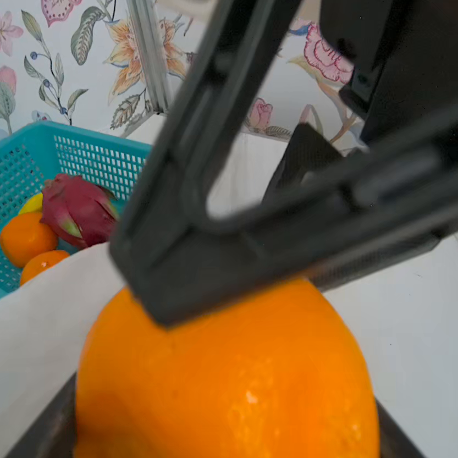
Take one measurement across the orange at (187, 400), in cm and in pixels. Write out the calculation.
Actual span ≈ 5.9 cm
Opposite edges: (75, 400), (374, 400)
Span in pixels = 374 - 75 = 299 px
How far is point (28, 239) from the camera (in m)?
0.499
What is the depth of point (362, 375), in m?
0.073
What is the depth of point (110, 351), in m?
0.073
